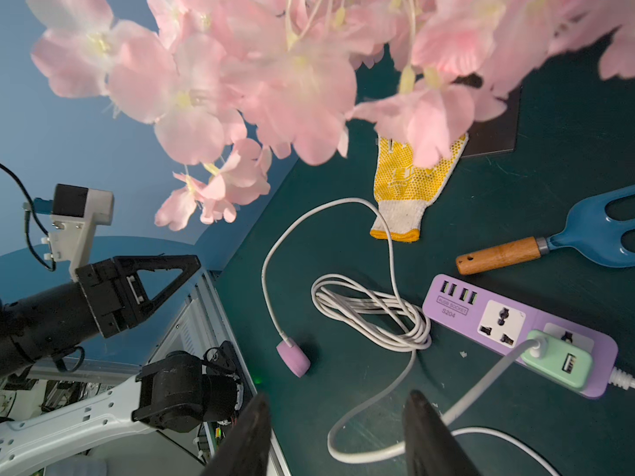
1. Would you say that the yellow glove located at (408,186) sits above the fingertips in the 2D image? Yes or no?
yes
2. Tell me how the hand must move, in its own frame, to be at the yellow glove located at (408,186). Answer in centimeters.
11.0 cm right, then 3.5 cm down, then 36.6 cm forward
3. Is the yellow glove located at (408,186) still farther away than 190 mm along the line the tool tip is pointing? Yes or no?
yes
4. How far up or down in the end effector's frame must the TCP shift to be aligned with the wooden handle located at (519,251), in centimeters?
5.6 cm down
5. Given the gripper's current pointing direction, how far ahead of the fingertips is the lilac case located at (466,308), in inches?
approximately 7.3 in
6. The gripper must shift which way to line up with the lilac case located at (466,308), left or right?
right
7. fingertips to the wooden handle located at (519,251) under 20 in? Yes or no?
yes
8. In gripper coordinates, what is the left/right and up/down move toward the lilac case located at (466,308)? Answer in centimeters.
13.9 cm right, then 10.4 cm down
